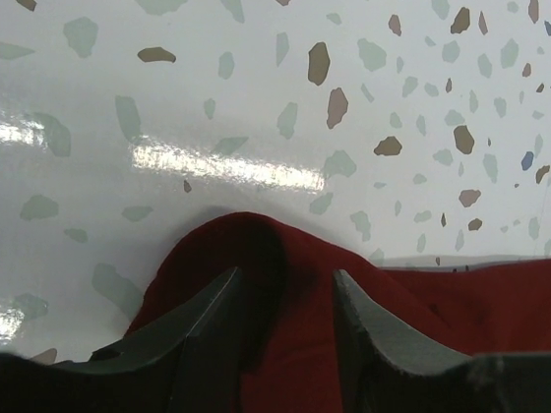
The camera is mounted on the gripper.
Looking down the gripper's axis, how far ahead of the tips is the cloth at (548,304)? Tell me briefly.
67 mm or so.
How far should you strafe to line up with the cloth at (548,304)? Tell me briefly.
Close to 202 mm right.
